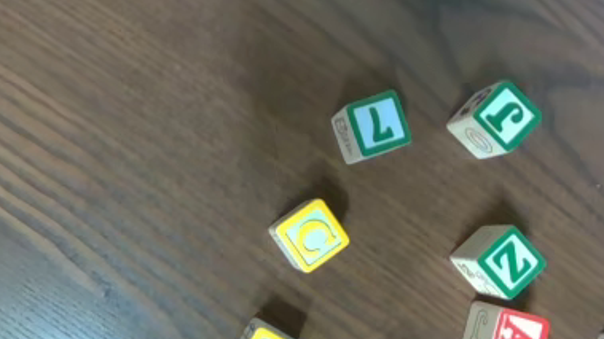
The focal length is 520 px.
Input: Setting something down next to the light-wood cube at (x=498, y=258) but not between the light-wood cube at (x=498, y=258) and the yellow-faced cube at (x=309, y=234), which side of the light-wood cube at (x=498, y=258) should it go, left or right?
Output: right
Input: Viewing this image upside down (turned, not mirrored), which side of the light-wood cube at (x=498, y=258) is the yellow-faced cube at (x=309, y=234) on, left or right?
Output: right
